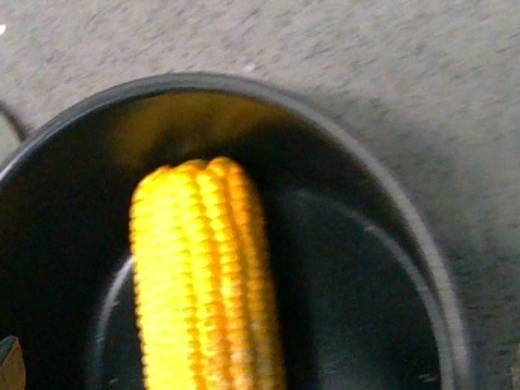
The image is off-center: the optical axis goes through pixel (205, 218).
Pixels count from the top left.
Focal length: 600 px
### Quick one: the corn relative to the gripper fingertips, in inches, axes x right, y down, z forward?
[-0.4, -0.5, 3.9]

